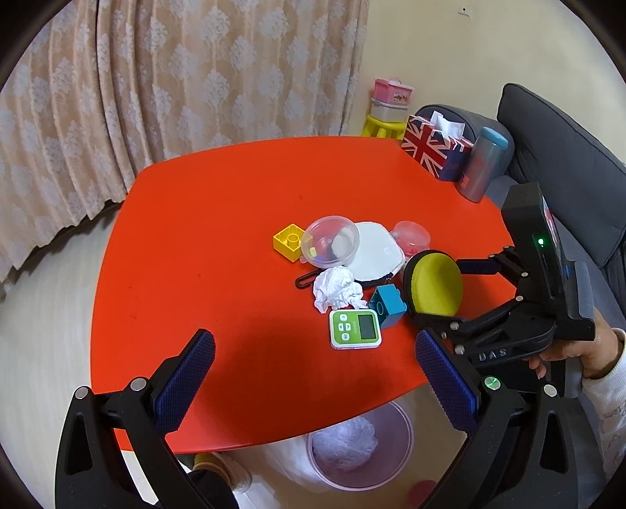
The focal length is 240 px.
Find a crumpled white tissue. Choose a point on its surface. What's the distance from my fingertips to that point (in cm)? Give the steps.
Where the fingertips would meet: at (315, 328), depth ≈ 13.1 cm
Crumpled white tissue: at (337, 290), depth ≈ 22.0 cm
Ahead = object depth - fingertip depth = 22.0 - 13.1 = 8.9 cm
Right of the fingertips ≈ 1.9 cm
Down from the fingertips ≈ -1.2 cm
Total distance = √(ahead² + right² + down²) = √(8.9² + 1.9² + (-1.2)²) = 9.2 cm
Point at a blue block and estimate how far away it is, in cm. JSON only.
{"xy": [387, 305], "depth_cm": 20.9}
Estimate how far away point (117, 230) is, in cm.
27.5
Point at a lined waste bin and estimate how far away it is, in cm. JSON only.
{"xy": [360, 443], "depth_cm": 47.6}
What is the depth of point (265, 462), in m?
0.46
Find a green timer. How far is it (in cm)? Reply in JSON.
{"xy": [355, 329], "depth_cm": 21.5}
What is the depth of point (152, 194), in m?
0.33
